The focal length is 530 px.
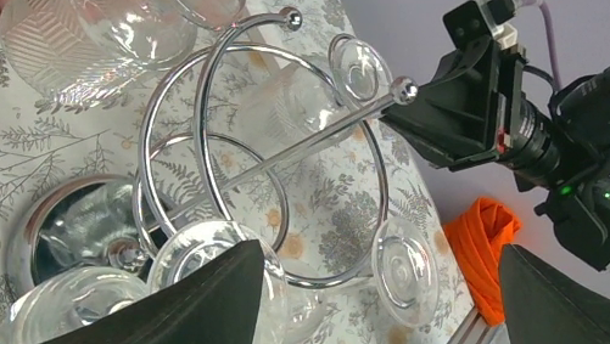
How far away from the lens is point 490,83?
1.274 ft

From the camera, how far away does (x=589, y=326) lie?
7.9 centimetres

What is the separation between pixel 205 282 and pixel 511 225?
79.5cm

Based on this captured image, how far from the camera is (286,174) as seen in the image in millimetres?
631

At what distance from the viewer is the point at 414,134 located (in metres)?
0.377

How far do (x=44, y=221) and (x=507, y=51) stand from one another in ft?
1.218

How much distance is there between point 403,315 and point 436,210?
0.593m

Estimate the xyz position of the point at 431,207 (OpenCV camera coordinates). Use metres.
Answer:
(0.217, 0.060, 0.867)

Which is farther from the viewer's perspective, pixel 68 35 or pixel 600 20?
pixel 600 20

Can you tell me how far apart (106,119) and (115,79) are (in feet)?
0.712

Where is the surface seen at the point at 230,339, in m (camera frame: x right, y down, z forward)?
(-0.016, 0.038, 0.122)

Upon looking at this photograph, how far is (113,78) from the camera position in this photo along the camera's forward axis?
0.288 meters

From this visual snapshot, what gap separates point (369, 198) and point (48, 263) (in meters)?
0.434

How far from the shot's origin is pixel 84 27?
0.261 meters

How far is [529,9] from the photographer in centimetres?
75.7

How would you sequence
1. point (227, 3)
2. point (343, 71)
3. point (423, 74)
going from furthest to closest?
point (423, 74), point (343, 71), point (227, 3)

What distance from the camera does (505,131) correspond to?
1.239ft

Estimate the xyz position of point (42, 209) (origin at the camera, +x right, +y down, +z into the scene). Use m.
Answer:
(-0.187, 0.028, 0.412)

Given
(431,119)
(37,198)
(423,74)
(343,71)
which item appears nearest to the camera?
(343,71)

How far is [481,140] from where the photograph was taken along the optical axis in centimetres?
37.7

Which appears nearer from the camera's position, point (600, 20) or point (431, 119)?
point (431, 119)

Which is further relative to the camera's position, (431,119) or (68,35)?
(431,119)

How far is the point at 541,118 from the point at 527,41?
0.420 m
